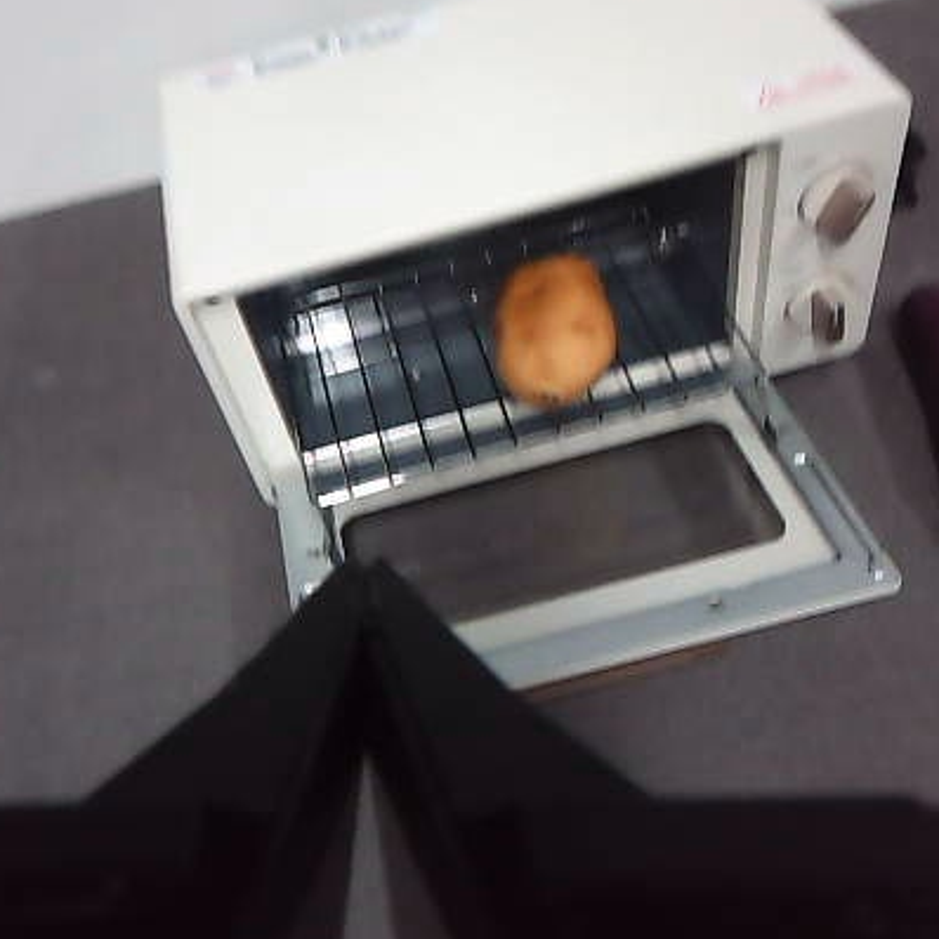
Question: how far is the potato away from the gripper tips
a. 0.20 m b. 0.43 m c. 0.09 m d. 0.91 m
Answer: b. 0.43 m

